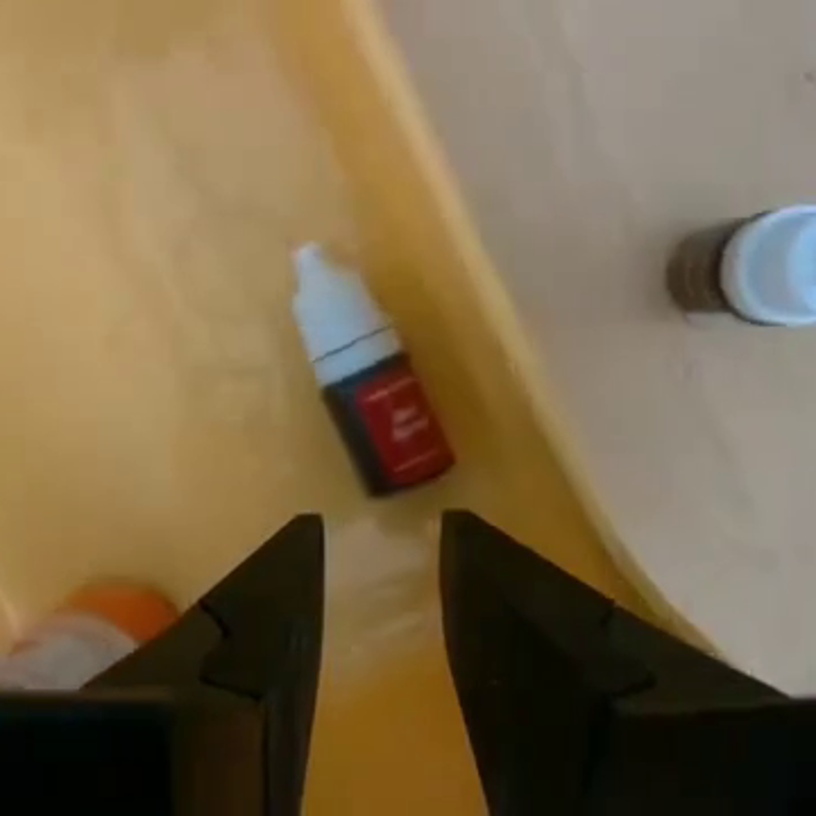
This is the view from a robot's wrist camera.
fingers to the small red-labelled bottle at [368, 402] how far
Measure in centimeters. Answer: approximately 3.5 centimetres
